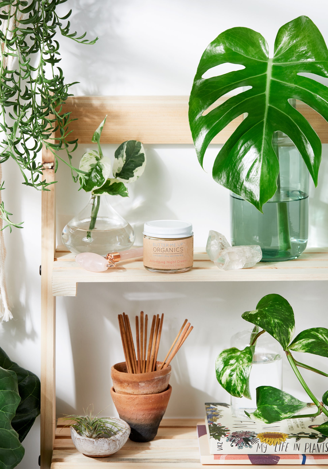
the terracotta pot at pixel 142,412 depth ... 74.6 centimeters
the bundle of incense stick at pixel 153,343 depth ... 76.3 centimeters
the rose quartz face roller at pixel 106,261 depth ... 70.9 centimeters
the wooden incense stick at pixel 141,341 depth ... 76.7 centimeters
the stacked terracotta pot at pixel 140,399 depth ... 74.2 centimeters
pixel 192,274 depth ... 70.7 centimeters
